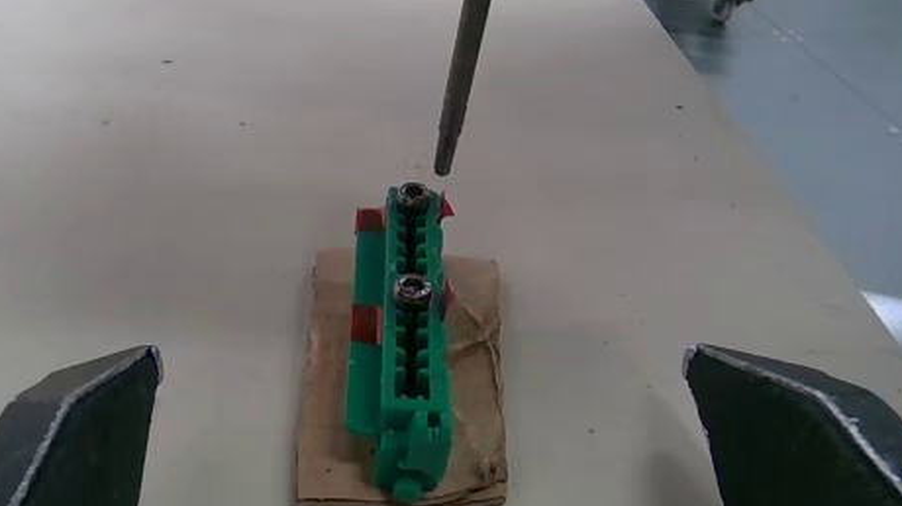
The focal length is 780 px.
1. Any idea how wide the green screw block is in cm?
The real width of the green screw block is roughly 1.3 cm.
